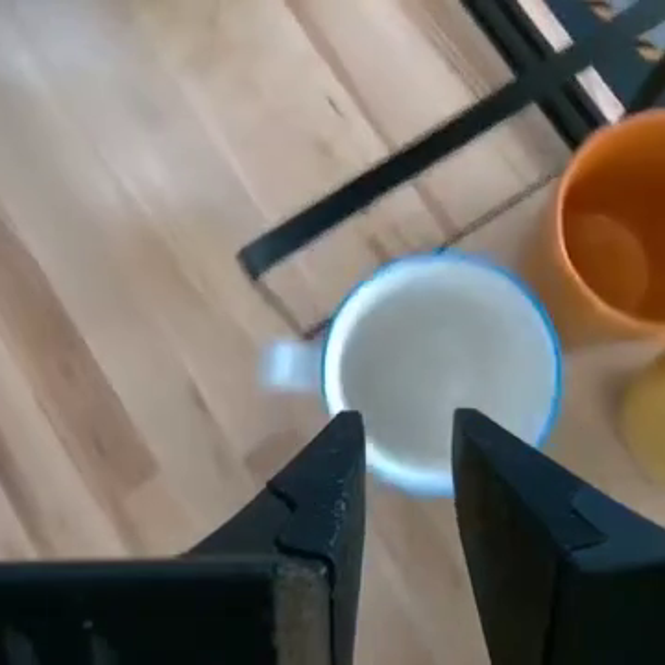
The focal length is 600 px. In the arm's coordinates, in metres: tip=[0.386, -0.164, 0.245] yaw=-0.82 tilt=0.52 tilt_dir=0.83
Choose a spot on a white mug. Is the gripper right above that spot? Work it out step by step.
White mug: pixel (440, 370)
Where the gripper would land: (398, 434)
Gap right in the picture ≈ 0.017 m
Gap up in the picture ≈ 0.024 m
Picture right, in the arm's axes = (cos(yaw), sin(yaw)) = (cos(-0.82), sin(-0.82)) = (0.682, -0.731)
Picture up, in the arm's axes = (-sin(yaw), cos(yaw)) = (0.731, 0.682)
Move = gap right × picture right + gap up × picture up = 0.017 × (0.682, -0.731) + 0.024 × (0.731, 0.682) = (0.029, 0.004) m
New position = tip + move = (0.386, -0.164) + (0.029, 0.004) = (0.415, -0.160) m
Length of the move = √(0.029² + 0.004²) = 0.029 m
Lined up (within 0.02 m)? 0.029 ≥ 0.02, so no
